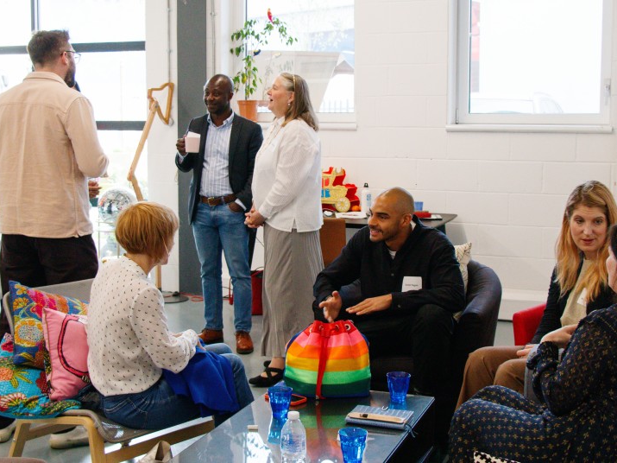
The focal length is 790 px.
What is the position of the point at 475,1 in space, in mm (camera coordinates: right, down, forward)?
(1150, -1588, 5423)

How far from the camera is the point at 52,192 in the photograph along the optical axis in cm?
322

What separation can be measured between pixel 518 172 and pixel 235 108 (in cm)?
225

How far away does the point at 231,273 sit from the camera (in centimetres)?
462

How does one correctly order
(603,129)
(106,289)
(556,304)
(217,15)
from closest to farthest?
1. (106,289)
2. (556,304)
3. (603,129)
4. (217,15)

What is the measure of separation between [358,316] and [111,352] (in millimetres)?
1176

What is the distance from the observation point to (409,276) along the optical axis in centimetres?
330

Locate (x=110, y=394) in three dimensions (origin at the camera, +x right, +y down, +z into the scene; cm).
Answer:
(-63, 52, 250)

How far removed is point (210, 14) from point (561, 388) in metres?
4.75

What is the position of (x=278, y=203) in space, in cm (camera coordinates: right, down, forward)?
(-15, -14, 397)

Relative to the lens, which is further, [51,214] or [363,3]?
[363,3]

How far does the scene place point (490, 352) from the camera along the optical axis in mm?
2813

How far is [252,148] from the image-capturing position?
4545 mm

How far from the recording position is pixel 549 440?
2026 millimetres

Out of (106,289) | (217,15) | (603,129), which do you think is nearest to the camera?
(106,289)

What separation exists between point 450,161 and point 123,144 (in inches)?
118

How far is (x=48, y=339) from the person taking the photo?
2.63 meters

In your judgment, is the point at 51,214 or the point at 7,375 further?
the point at 51,214

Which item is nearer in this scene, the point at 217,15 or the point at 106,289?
the point at 106,289

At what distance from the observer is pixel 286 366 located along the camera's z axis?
8.61 ft

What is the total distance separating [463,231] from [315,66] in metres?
1.68

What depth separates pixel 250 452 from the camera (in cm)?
218

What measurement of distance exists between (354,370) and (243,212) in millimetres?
2106
